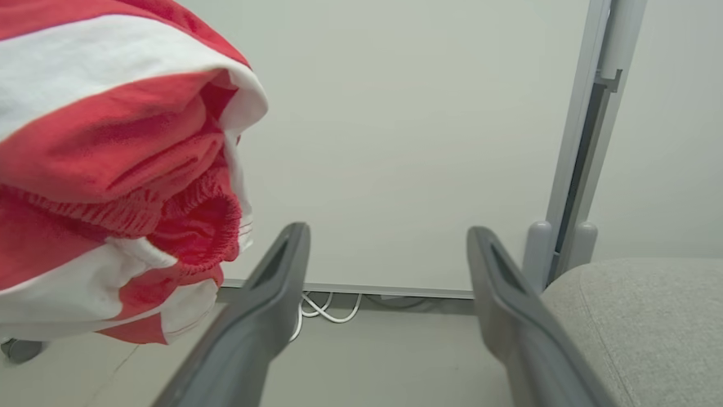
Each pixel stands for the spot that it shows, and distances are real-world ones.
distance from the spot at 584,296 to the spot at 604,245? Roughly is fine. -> about 0.40 m
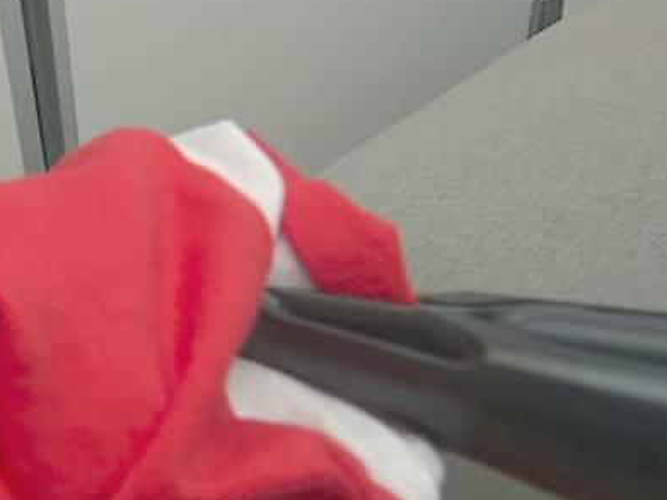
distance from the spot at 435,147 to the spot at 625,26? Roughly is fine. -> about 0.30 m
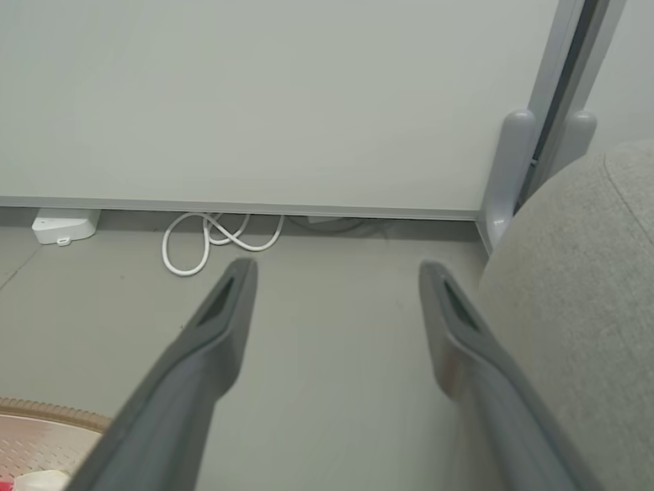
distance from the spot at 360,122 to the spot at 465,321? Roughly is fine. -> about 0.50 m
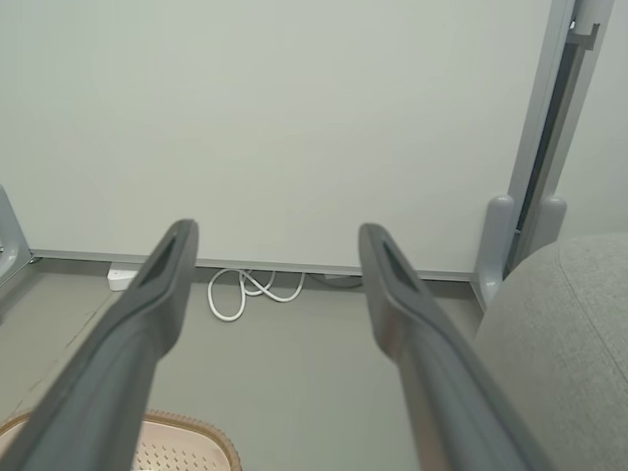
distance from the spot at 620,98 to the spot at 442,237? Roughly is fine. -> about 0.33 m
